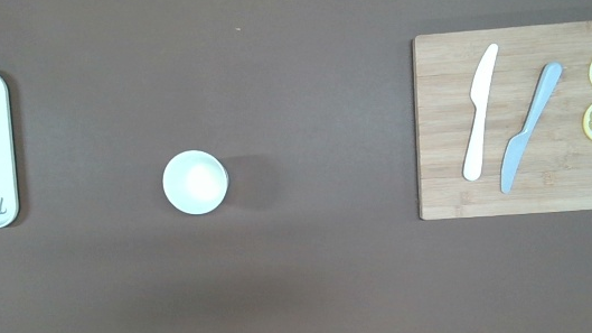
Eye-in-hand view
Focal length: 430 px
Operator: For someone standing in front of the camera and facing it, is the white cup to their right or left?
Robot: Right
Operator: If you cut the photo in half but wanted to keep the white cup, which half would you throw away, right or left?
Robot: Right
